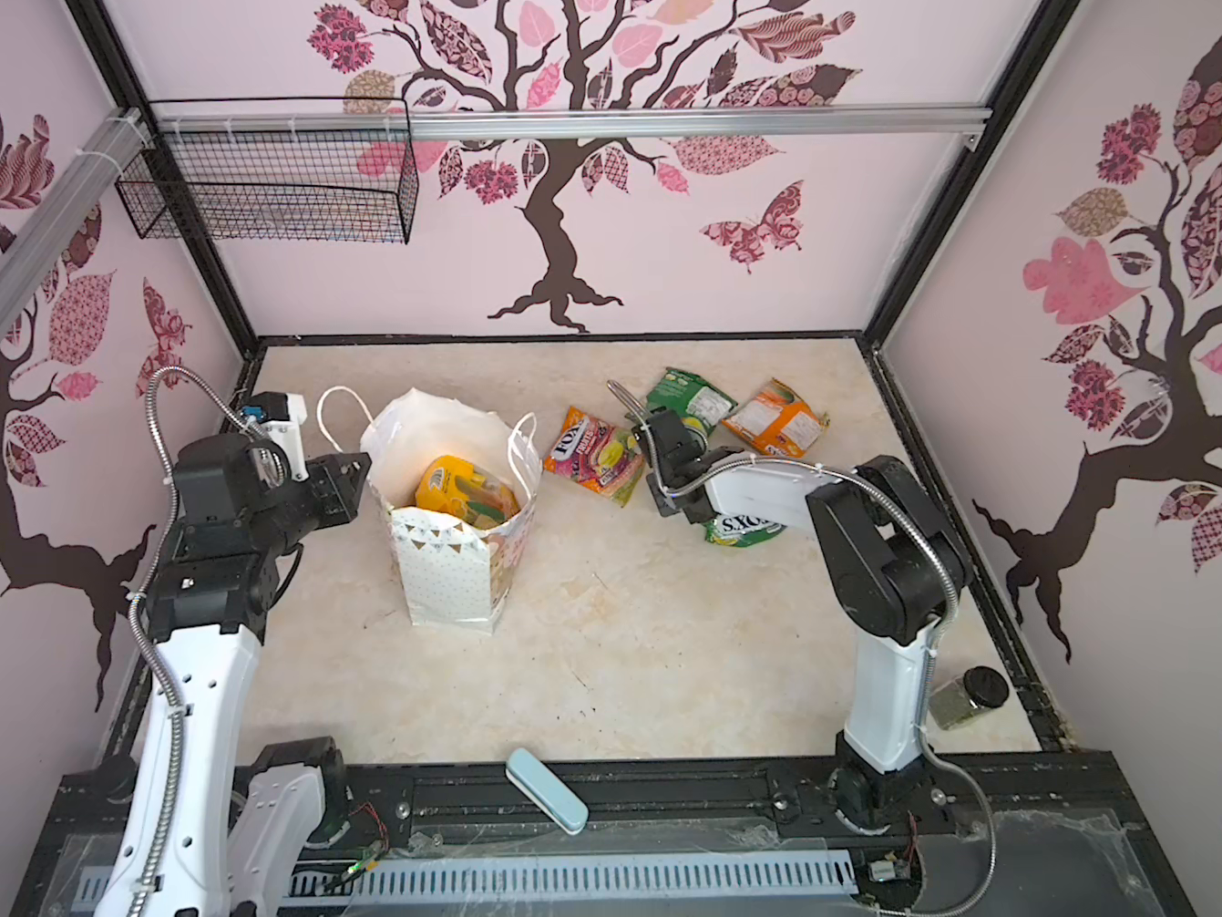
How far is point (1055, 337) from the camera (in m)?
0.854
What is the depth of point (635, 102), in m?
0.943
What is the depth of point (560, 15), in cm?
84.8
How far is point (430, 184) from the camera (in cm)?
104.5
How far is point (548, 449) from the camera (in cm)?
105.3
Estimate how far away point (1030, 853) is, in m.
0.735
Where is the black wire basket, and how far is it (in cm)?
(349, 163), 95.6 cm
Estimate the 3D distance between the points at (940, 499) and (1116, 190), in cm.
50.6
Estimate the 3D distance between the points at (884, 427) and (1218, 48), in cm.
61.5
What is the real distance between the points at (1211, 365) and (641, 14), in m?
0.736
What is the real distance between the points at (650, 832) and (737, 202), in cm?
89.7
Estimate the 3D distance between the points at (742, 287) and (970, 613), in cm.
62.3
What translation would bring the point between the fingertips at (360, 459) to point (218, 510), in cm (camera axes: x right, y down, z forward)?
-5.8, 2.2, -21.4
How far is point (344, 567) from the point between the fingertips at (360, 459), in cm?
27.1
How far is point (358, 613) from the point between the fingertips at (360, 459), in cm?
27.6
